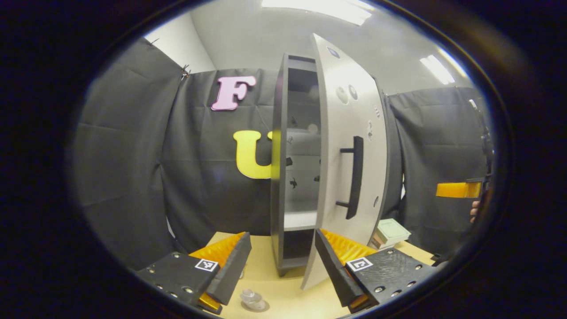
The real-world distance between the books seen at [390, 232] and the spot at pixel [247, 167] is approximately 843mm.
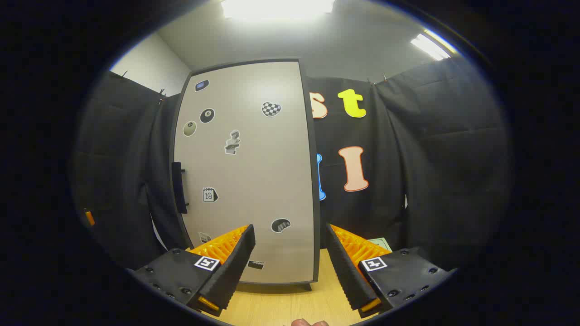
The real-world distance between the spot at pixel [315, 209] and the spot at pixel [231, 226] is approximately 211mm.
